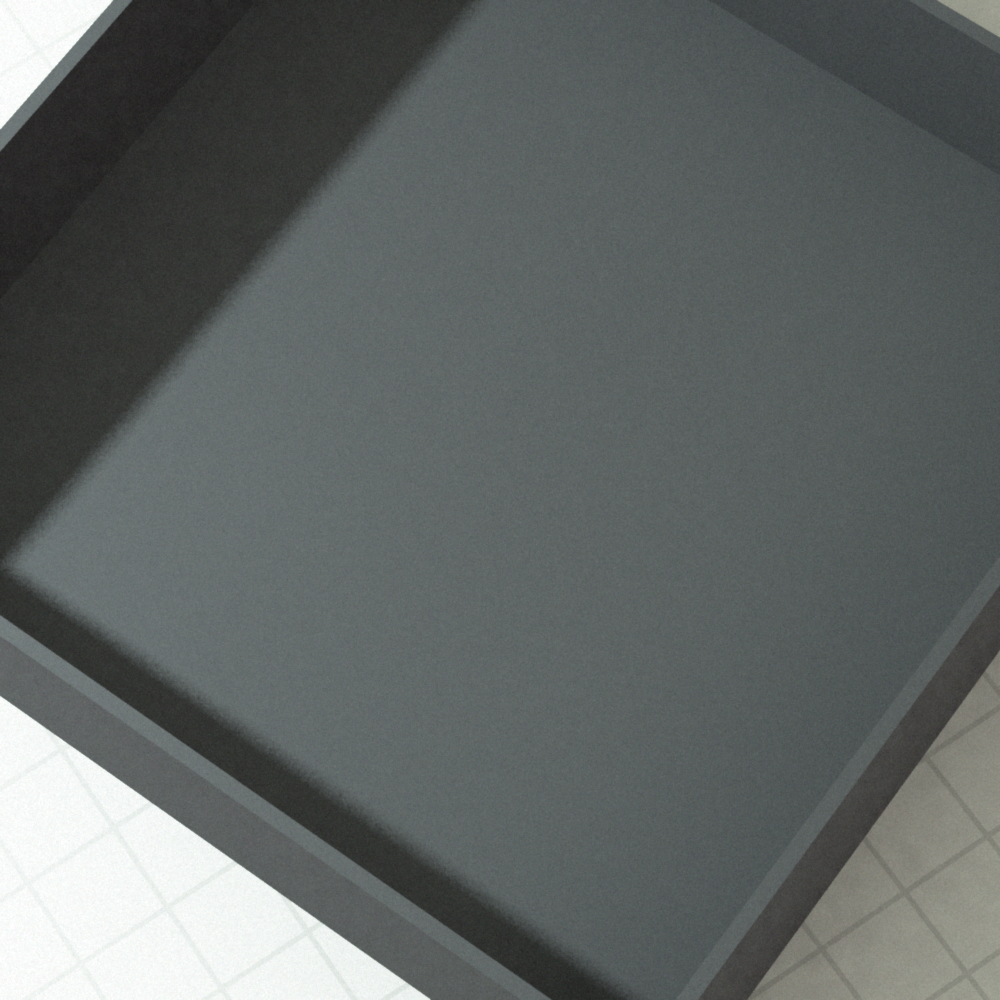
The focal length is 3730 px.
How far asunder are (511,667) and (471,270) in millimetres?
88

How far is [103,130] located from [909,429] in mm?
177

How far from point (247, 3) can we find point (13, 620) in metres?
0.146

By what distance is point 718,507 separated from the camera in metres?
0.747

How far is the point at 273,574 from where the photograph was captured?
745 millimetres

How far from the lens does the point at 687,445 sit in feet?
2.469

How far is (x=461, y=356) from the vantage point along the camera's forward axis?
2.502 ft

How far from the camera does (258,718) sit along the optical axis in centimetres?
73.3

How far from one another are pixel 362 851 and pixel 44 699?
0.068 meters

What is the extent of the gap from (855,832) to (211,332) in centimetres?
17.1

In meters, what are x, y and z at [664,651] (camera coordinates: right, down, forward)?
(0.032, 0.030, 0.735)

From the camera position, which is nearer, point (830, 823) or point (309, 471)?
point (830, 823)

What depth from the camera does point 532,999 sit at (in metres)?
0.661

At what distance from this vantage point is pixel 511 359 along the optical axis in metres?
0.762

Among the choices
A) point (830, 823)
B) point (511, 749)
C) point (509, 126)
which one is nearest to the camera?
point (830, 823)

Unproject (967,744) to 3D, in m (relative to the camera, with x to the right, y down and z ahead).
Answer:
(0.091, 0.048, 0.728)

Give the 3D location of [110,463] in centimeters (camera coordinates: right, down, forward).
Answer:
(-7.9, -0.7, 75.7)

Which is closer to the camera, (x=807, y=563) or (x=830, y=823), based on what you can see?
(x=830, y=823)

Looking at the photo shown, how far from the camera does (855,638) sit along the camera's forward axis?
73.4 centimetres

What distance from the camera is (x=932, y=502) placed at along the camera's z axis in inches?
29.34

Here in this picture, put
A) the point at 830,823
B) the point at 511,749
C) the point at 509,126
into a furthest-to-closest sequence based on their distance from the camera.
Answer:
the point at 509,126 > the point at 511,749 > the point at 830,823

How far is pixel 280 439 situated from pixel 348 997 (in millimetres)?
117
